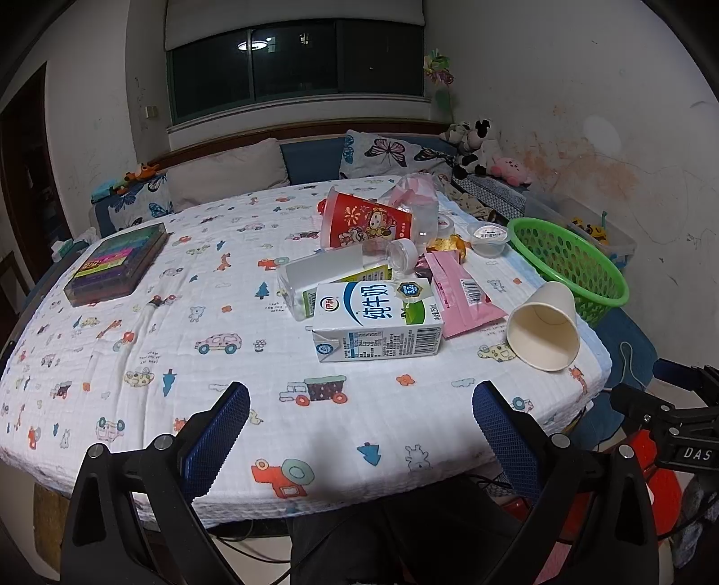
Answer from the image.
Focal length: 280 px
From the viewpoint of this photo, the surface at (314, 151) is 49 inches away.
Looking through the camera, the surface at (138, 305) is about 12 inches away.
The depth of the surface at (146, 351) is 10 inches.
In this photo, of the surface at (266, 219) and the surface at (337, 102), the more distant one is the surface at (337, 102).
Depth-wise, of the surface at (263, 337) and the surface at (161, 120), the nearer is the surface at (263, 337).
